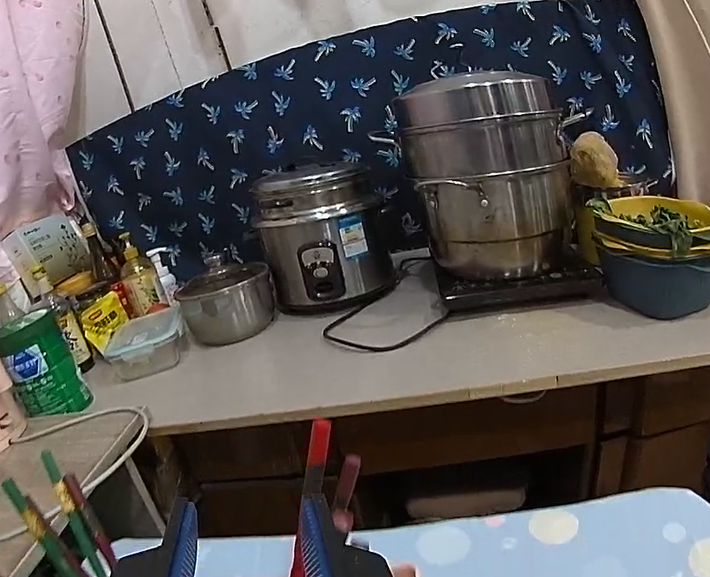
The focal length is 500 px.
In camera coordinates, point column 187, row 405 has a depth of 27 inches.
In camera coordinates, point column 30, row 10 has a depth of 36 inches.
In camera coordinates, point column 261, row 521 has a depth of 33 inches.
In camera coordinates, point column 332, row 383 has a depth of 26 inches.
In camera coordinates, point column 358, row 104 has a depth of 42 inches.
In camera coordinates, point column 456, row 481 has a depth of 41 inches.
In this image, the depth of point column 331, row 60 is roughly 40 inches.
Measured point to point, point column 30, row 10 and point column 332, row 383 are 45 inches apart.
